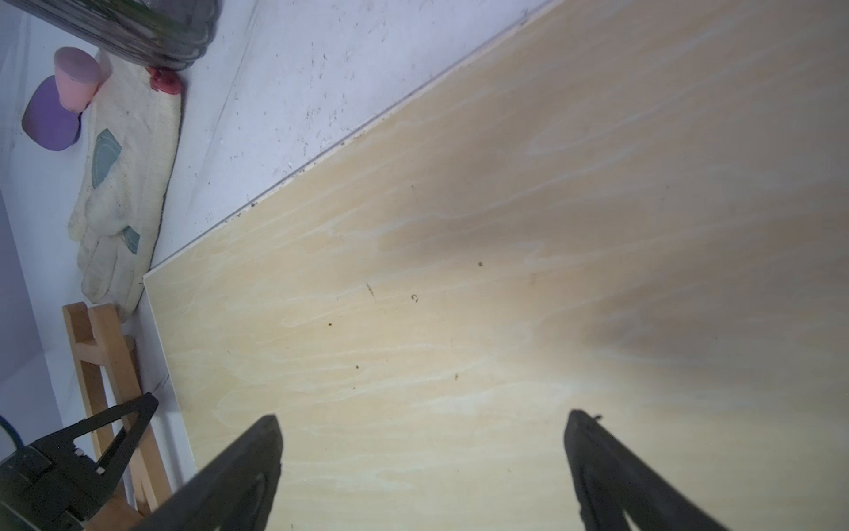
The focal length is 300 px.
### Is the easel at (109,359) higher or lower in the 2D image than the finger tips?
The easel at (109,359) is higher in the 2D image.

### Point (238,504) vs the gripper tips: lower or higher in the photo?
In the photo, point (238,504) appears lower than the gripper tips.

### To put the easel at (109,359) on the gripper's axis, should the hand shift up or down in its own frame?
Go down.

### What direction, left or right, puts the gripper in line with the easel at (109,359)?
Left, that's it.

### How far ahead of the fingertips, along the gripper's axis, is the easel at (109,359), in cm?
14.8 cm more.

